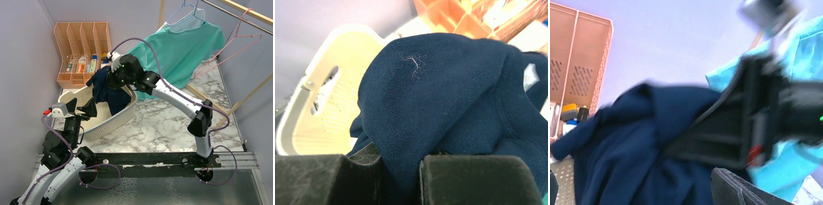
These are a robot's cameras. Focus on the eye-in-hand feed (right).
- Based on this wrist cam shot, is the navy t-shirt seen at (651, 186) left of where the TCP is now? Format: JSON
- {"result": false}
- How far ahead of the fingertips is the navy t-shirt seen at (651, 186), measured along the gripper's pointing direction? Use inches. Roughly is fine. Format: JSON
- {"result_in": 2}
